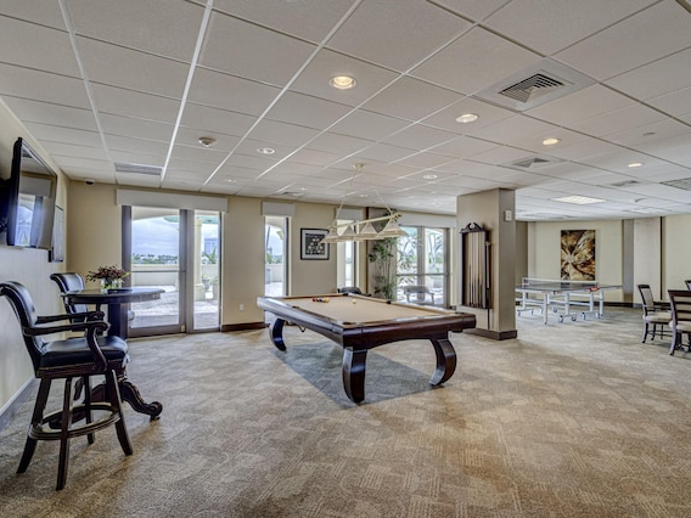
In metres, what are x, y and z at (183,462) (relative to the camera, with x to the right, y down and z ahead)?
(-1.05, 1.32, 2.54)

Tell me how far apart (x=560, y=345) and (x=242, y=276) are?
5.52 metres

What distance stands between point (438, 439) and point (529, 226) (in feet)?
35.3

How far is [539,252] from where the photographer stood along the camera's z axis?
1193 centimetres

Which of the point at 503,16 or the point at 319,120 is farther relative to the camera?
the point at 319,120

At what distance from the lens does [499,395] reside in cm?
370

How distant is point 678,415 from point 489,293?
3.34 metres

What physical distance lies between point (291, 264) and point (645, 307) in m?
6.23

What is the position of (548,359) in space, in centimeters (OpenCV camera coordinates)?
(269, 133, 506)

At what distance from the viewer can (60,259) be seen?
5.27 metres

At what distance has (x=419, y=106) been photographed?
3060 mm

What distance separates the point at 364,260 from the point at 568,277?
6992mm

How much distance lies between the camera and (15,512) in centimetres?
207

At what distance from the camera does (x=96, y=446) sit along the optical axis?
2.77 meters

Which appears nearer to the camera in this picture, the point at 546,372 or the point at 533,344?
the point at 546,372

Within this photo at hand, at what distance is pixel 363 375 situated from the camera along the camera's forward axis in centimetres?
349

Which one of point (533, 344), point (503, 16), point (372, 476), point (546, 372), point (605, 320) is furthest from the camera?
point (605, 320)

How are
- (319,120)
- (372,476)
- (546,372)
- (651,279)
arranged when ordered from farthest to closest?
(651,279) > (546,372) > (319,120) > (372,476)

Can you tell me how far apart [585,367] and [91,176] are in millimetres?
7280

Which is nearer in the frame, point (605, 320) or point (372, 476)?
point (372, 476)

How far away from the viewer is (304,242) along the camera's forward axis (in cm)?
789

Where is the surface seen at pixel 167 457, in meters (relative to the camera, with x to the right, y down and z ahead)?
(-1.18, 1.32, 2.61)

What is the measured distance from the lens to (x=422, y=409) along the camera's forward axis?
3386mm
